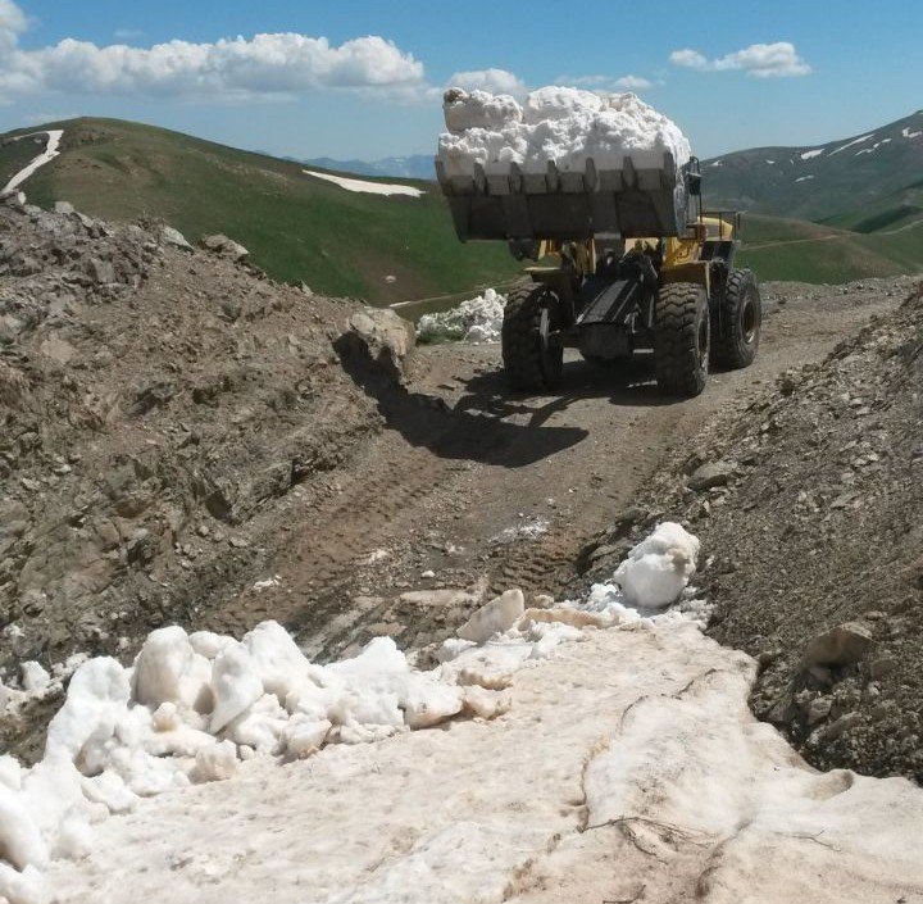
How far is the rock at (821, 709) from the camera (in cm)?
667.6
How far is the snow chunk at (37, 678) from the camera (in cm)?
993.0
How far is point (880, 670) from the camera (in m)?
6.613
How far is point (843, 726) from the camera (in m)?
6.434
